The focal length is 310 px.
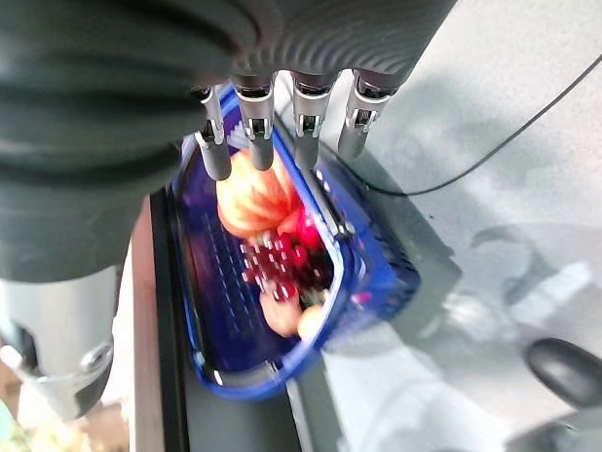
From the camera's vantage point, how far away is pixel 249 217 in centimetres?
53.0

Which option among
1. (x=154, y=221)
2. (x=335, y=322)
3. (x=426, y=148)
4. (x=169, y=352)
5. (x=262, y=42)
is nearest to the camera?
(x=262, y=42)

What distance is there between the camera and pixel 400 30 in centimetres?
7.7

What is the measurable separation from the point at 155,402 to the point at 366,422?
0.445m

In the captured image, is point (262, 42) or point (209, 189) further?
point (209, 189)

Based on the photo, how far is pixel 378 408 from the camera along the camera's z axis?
0.611 metres

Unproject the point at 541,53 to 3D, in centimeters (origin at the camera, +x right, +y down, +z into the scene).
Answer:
(39.5, -28.4, 54.1)

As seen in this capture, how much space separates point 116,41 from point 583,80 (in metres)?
0.669

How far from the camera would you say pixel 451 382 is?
0.538 meters

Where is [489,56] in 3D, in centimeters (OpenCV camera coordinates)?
(34.0, -30.4, 59.3)

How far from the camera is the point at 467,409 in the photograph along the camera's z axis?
51.8 centimetres

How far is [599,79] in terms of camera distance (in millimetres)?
482

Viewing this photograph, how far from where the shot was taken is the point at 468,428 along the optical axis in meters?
0.512

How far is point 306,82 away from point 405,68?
0.138 ft

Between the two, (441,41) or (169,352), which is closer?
(169,352)

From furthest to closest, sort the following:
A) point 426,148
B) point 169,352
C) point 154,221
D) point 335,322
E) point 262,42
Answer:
point 426,148, point 154,221, point 169,352, point 335,322, point 262,42

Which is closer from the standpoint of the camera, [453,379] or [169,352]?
[169,352]

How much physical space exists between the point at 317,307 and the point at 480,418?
323mm

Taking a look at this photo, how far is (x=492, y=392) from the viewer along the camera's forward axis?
1.639 ft

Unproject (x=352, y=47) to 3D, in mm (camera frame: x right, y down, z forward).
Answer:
(13, -44, 80)

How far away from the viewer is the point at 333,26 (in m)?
0.071

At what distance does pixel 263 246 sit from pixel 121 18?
42.3cm

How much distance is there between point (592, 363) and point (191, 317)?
0.555 m
